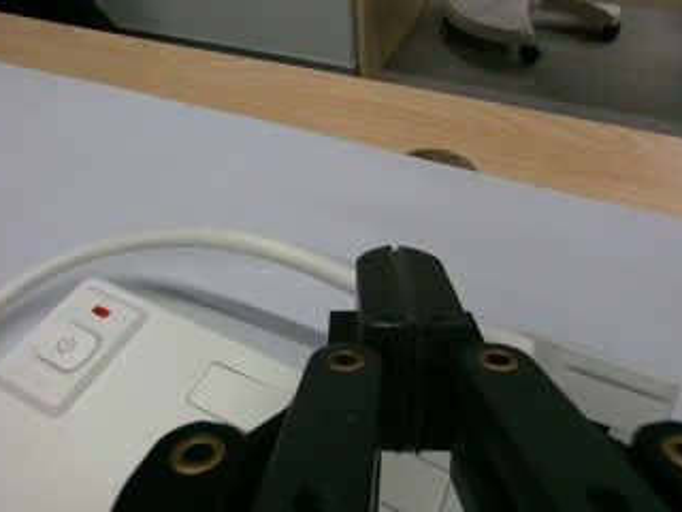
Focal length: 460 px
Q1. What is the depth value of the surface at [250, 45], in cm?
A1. 147.3 centimetres

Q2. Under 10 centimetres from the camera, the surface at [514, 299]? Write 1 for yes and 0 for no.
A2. 0

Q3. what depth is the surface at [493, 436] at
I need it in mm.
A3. 60 millimetres

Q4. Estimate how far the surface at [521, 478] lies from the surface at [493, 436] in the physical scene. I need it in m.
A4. 0.008 metres

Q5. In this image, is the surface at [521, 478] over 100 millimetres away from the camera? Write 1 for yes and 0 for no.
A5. 0

